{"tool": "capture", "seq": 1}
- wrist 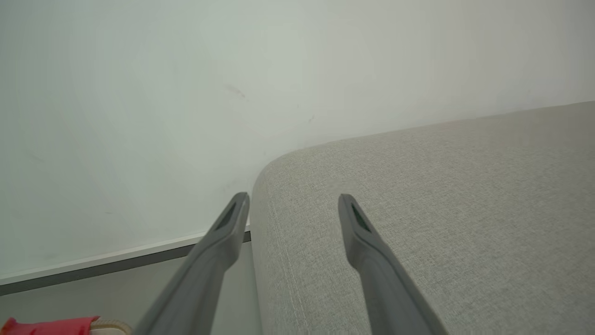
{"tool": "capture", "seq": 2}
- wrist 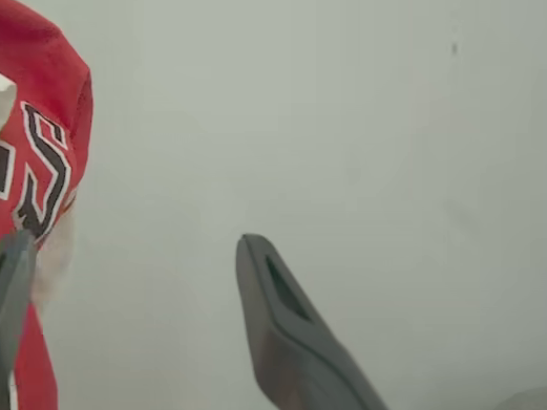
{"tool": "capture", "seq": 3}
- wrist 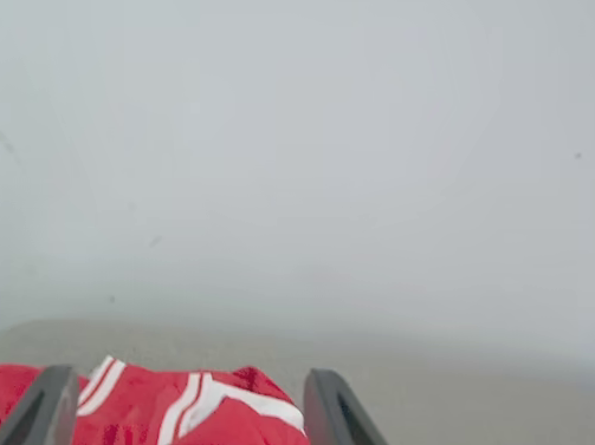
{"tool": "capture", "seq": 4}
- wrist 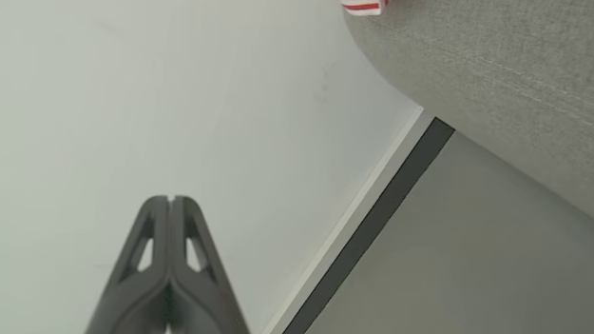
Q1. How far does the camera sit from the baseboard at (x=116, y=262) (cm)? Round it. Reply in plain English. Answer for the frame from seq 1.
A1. Estimated at 62cm.

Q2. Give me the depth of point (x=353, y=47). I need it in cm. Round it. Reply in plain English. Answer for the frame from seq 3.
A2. Approximately 50cm.

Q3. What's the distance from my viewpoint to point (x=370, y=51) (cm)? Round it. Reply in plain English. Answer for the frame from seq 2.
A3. Around 54cm.

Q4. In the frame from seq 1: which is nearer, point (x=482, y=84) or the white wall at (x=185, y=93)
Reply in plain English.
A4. Should be the white wall at (x=185, y=93).

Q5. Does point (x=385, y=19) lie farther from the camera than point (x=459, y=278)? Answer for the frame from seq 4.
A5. No

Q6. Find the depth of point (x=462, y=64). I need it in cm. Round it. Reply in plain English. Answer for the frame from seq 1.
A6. Point (x=462, y=64) sits about 54cm away.

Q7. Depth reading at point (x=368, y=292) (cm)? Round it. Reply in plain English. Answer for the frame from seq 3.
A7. 66cm from the camera.

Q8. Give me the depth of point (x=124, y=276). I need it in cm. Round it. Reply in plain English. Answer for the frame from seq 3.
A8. I'd estimate 60cm.

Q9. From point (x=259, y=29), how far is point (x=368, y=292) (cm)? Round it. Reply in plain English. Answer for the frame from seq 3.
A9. About 31cm apart.

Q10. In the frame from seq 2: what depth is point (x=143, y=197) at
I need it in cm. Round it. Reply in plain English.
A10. Close to 61cm.

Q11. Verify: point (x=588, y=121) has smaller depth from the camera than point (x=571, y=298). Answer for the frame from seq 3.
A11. Yes

